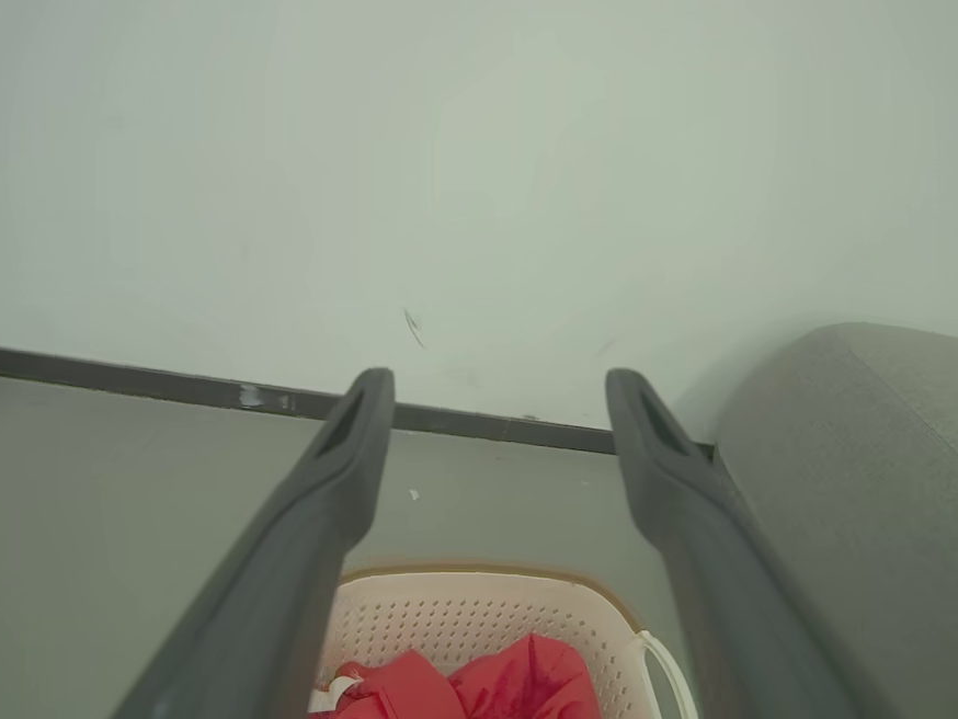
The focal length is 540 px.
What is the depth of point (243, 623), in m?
0.062
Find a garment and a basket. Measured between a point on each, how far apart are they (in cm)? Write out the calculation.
Garment: pixel (527, 682), depth ≈ 43.2 cm
Basket: pixel (449, 616), depth ≈ 46.7 cm
Gap in the image plane ≈ 7.6 cm
Depth gap = 46.7 - 43.2 = 3.5 cm
Straight-line distance = sqrt(gap in the image plane^2 + depth gap^2) = sqrt(7.6^2 + 3.5^2) = 8.4 cm
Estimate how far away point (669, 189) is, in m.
0.604
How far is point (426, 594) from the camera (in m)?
0.447
